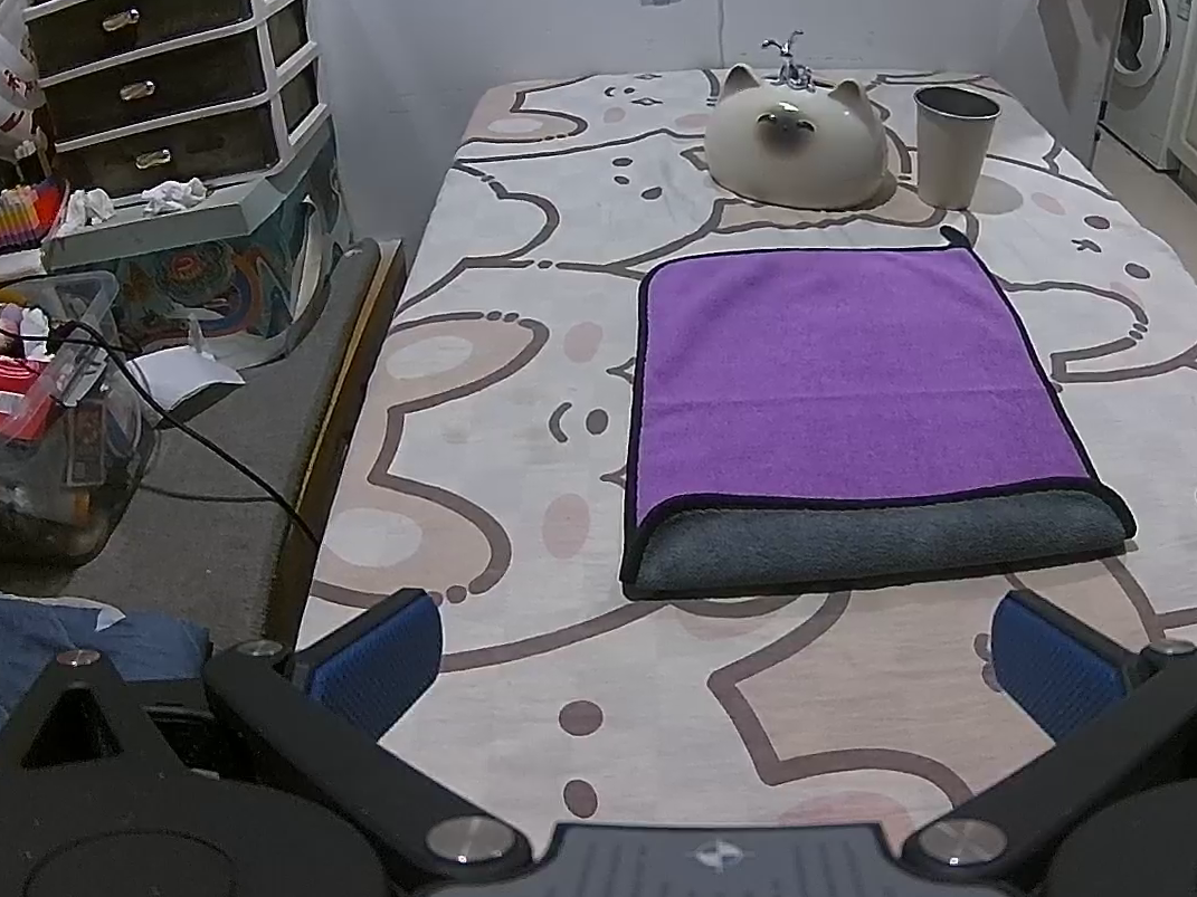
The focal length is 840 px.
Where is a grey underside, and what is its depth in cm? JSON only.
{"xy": [703, 553], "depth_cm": 43.9}
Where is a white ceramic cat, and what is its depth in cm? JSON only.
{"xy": [777, 144], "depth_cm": 73.4}
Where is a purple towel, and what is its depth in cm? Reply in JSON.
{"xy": [796, 377], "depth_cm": 57.5}
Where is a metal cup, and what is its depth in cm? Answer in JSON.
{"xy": [957, 120], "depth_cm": 70.4}
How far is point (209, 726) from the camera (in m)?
0.081
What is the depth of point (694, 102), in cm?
97.7
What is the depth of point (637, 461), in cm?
51.4
